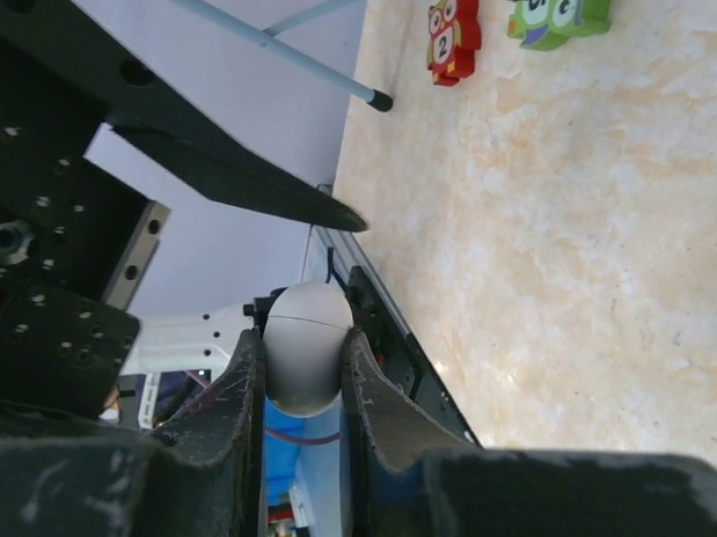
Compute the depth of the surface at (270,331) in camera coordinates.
about 133 mm
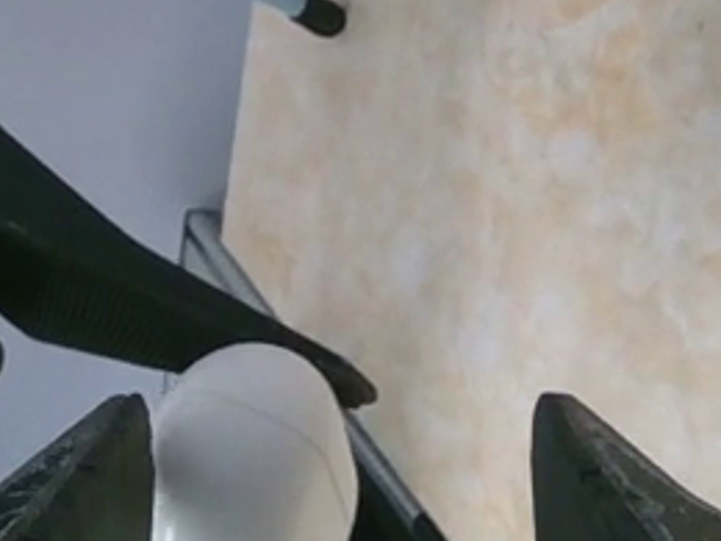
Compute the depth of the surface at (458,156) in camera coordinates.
about 510 mm
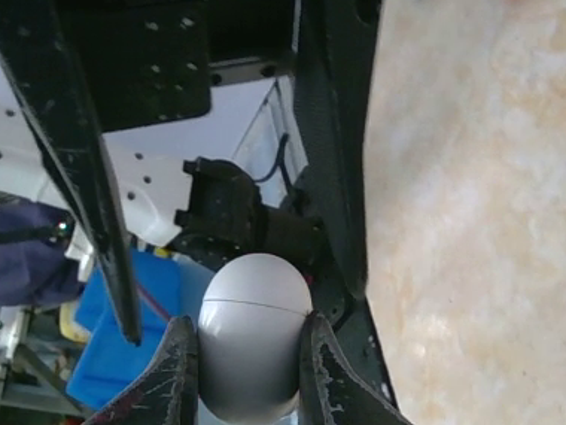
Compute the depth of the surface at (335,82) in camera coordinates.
about 171 mm
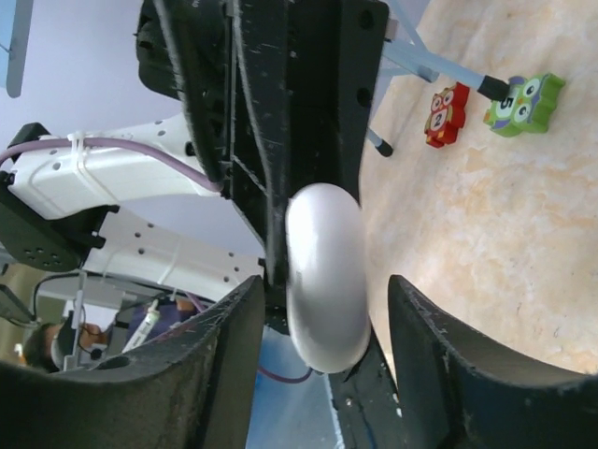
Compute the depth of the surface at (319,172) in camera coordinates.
about 197 mm
